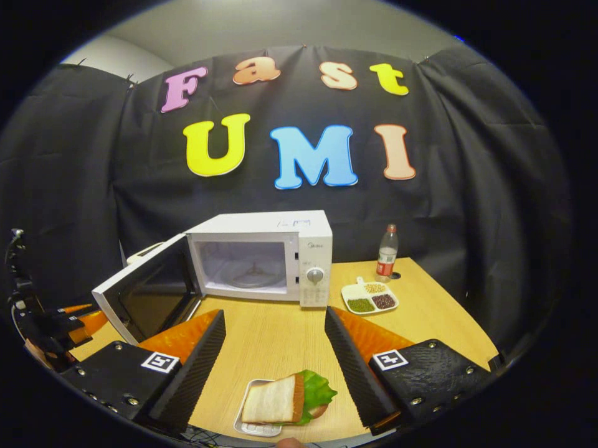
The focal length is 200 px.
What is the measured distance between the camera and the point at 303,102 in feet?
2.417

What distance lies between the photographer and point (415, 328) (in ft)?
1.224

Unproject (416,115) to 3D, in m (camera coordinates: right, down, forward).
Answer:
(0.615, -0.613, 0.732)

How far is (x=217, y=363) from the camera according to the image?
0.299 metres

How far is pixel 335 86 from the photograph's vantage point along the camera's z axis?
2.351 feet

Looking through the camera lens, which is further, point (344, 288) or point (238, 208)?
point (238, 208)

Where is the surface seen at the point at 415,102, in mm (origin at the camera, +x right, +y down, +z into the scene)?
(638, -711, 715)

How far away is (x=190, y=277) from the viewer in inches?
20.34

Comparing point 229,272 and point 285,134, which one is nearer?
point 229,272

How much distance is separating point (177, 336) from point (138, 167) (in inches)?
40.24

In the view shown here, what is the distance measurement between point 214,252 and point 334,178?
1.881 feet

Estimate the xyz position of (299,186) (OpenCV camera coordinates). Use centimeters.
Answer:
(0.3, -17.7, 81.6)

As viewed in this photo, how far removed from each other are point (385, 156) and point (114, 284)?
100.8cm

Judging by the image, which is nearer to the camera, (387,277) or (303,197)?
(387,277)

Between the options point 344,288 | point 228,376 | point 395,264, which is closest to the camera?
point 228,376

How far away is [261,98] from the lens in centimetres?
72.4

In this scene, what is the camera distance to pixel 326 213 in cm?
84.0

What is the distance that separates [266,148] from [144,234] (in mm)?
747

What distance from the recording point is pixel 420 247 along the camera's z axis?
83.3cm

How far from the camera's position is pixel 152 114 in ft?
2.141

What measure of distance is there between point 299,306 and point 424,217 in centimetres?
72.4

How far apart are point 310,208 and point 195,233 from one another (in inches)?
18.94

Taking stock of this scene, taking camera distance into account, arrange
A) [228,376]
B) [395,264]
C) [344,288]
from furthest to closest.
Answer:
[395,264]
[344,288]
[228,376]
